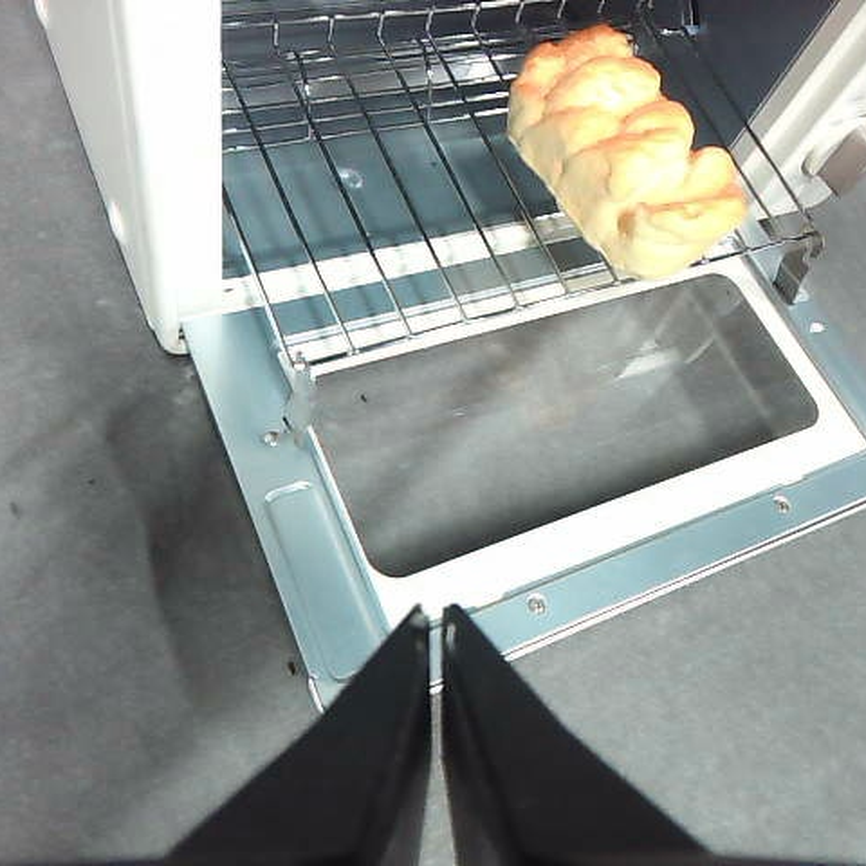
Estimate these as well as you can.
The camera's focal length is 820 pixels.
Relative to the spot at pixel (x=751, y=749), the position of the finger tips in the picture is higher.
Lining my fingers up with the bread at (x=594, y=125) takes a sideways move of 2.3 inches right.
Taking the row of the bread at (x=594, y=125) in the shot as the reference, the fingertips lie below it.
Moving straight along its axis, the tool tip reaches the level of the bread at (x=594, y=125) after 9.0 inches.
